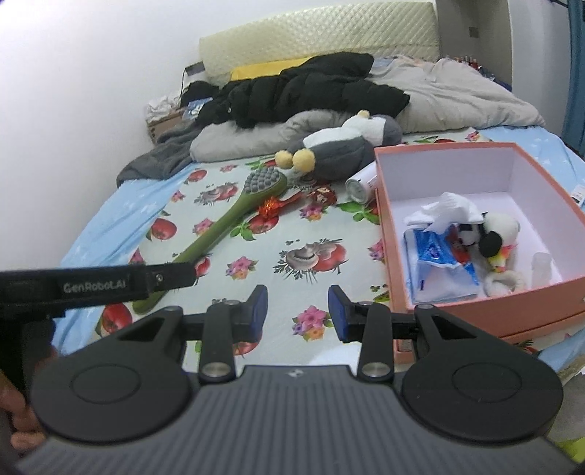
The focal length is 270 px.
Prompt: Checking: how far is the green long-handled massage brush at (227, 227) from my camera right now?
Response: Approximately 0.560 m.

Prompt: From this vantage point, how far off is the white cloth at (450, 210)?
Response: Approximately 0.309 m.

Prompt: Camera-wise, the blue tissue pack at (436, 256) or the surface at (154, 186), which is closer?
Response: The blue tissue pack at (436, 256) is nearer the lens.

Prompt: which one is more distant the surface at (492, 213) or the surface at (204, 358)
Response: The surface at (492, 213) is farther.

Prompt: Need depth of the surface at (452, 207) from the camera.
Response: Somewhere near 0.307 m.

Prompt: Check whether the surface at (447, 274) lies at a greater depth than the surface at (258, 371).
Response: yes

